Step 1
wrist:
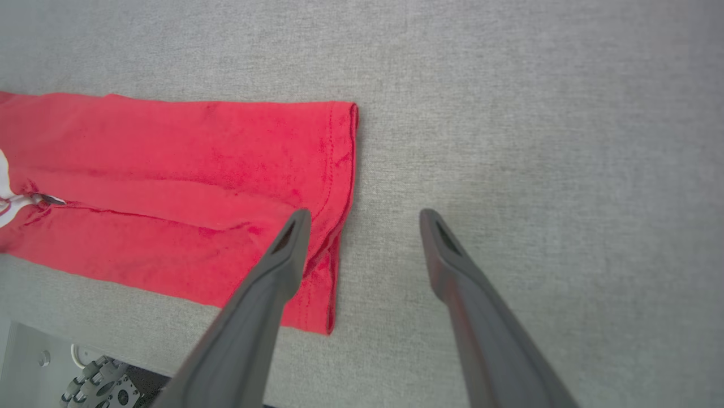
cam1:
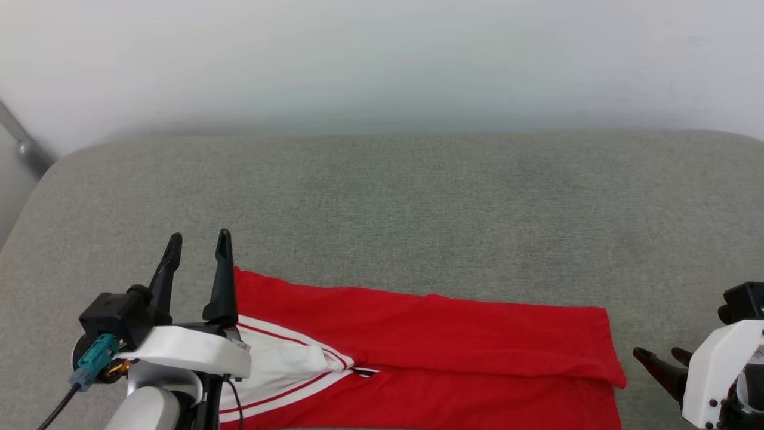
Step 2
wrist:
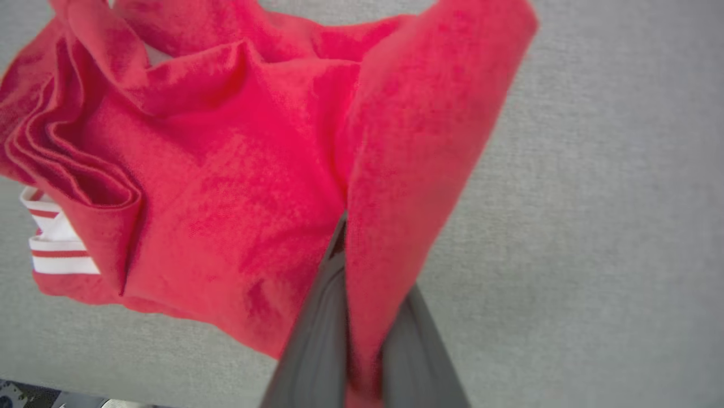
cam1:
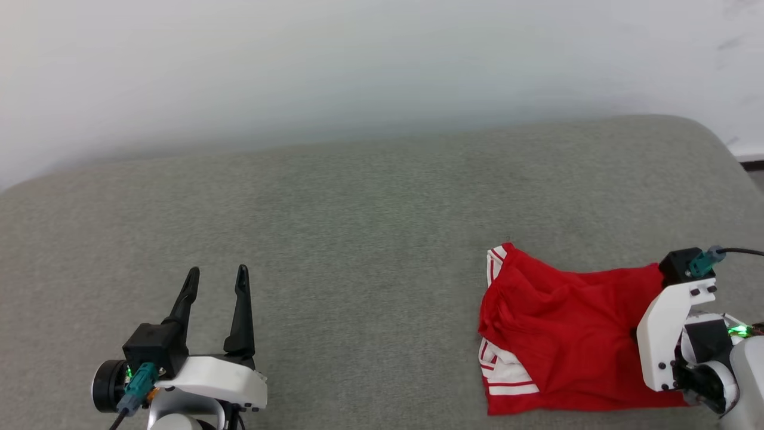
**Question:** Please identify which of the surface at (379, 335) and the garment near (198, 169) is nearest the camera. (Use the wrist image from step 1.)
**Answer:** the surface at (379, 335)

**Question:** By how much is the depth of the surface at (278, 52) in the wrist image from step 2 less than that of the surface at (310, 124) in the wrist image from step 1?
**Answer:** 4.7 centimeters

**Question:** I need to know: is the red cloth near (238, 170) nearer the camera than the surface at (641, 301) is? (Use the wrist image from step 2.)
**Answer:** yes

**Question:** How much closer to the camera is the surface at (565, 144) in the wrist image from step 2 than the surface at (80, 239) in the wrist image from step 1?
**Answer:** 6.0 centimeters

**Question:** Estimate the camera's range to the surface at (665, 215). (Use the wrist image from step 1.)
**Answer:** 13.7 centimeters

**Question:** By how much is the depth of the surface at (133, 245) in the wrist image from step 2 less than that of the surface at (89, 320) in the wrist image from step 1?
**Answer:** 9.1 centimeters

